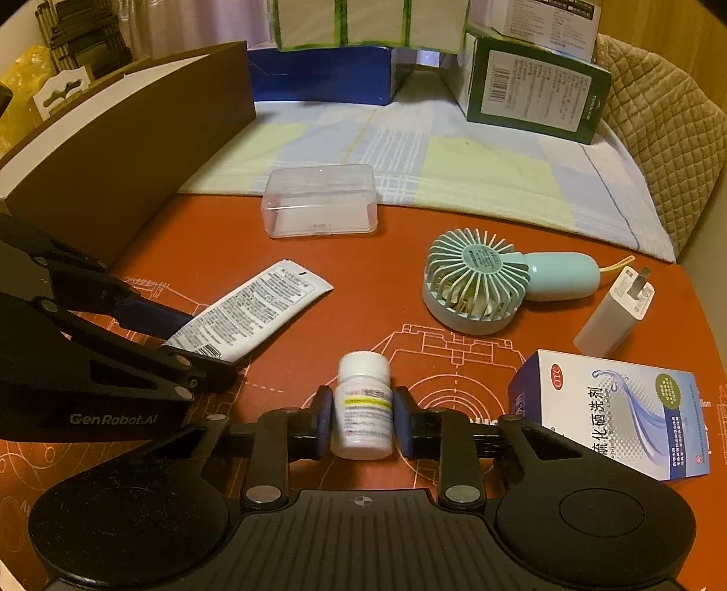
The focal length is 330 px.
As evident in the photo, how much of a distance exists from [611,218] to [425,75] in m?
0.440

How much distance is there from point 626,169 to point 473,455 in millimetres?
498

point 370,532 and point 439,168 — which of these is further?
point 439,168

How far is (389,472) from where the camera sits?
148 mm

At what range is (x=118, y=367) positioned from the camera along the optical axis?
8.4 centimetres

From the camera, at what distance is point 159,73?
1.107 ft

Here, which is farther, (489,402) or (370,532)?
(489,402)

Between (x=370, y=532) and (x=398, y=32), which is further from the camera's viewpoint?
(x=398, y=32)

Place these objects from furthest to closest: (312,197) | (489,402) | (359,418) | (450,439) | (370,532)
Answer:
1. (312,197)
2. (489,402)
3. (359,418)
4. (450,439)
5. (370,532)

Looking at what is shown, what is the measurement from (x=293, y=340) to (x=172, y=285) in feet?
0.357

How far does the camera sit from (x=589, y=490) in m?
0.050

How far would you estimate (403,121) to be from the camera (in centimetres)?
37.1

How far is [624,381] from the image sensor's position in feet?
0.422

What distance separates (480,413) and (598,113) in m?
0.457

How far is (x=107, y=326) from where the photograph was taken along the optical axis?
0.644 feet

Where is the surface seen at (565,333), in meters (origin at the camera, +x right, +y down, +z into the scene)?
(0.132, 0.013, 0.194)

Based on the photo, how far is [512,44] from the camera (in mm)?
281

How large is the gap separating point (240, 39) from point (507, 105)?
1.449 m

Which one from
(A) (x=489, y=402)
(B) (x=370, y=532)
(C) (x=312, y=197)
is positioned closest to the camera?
(B) (x=370, y=532)

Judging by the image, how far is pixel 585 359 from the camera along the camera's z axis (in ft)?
0.451

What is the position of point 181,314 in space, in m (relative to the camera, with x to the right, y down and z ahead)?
(-0.105, 0.000, 0.178)

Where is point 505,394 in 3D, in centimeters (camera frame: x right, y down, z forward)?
(7.8, 4.4, 17.2)

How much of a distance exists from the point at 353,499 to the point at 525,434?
0.052m
